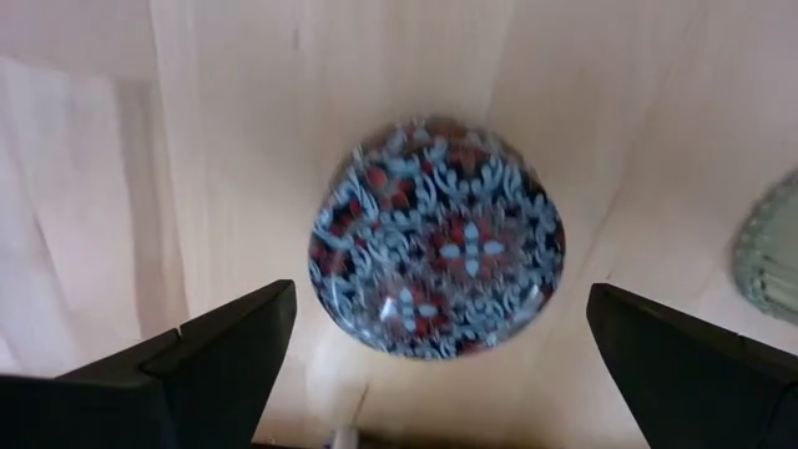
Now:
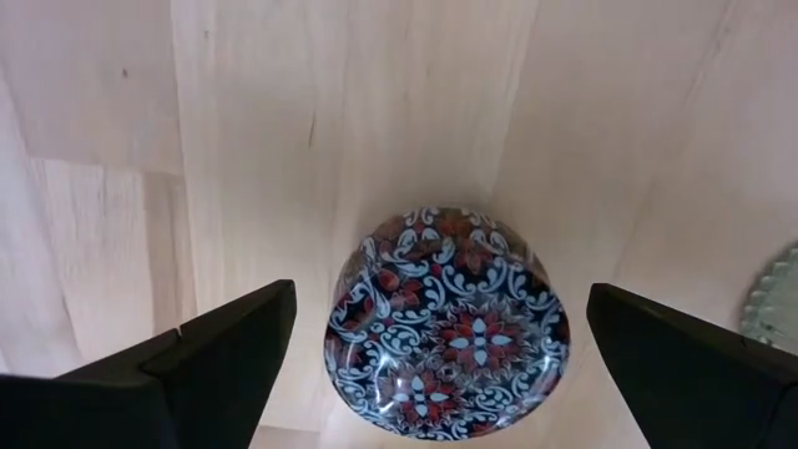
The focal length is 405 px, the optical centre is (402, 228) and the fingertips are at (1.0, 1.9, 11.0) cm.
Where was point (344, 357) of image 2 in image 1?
[330, 266]
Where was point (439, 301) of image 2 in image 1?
[430, 203]
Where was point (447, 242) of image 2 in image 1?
[439, 139]
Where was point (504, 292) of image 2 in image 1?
[499, 193]
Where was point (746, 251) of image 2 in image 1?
[748, 177]
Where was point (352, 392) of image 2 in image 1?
[337, 305]
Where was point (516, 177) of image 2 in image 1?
[512, 95]
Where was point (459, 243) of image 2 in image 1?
[452, 142]
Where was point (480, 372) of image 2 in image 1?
[471, 283]
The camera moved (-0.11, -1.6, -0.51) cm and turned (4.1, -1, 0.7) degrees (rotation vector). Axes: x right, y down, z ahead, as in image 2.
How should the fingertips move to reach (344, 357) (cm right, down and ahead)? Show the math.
In image 1: (330, 266)
Lens distortion: small
Without the rotation = (330, 266) rotated by (-4.1, 1, -0.7) degrees = (337, 296)
Disparity in y = 296 - 357 = -61 px
Pixels from centre = 296 - 228 = 68 px
Depth = (focal length · move down - pixels from centre · move ahead) / disparity = (405 · (-1.6) - 68 · (-0.51)) / (-61) = (-648 - (-34.68)) / (-61) = -613.32 / (-61) = 10.1 cm
Right of the camera = (x - centre x) · depth / focal length = (344 - 402) · 10.1 / 405 = -1.4 cm
Down from the camera = (y - centre y) · depth / focal length = (357 - 228) · 10.1 / 405 = 3.2 cm
Offset = (right, down, depth) - fingertips = (-1.4, 3.2, 10.1) - (1.0, 1.9, 11.0) = (-2.4, 1.3, -0.9) cm
Between the fingers? maybe
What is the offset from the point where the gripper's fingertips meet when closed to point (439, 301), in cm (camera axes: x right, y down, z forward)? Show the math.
In image 1: (430, 203)
Lens distortion: small
Without the rotation = (430, 203) rotated by (-4.1, 1, -0.7) degrees = (437, 232)
Disparity in y = 232 - 301 = -69 px
Pixels from centre = 232 - 228 = 4 px
Depth = (focal length · move down - pixels from centre · move ahead) / disparity = (405 · (-1.6) - 4 · (-0.51)) / (-69) = (-648 - (-2.04)) / (-69) = -645.96 / (-69) = 9.4 cm
Right of the camera = (x - centre x) · depth / focal length = (439 - 402) · 9.4 / 405 = 0.9 cm
Down from the camera = (y - centre y) · depth / focal length = (301 - 228) · 9.4 / 405 = 1.7 cm
Offset = (right, down, depth) - fingertips = (0.9, 1.7, 9.4) - (1.0, 1.9, 11.0) = (-0.1, -0.2, -1.6) cm
Between the fingers? yes
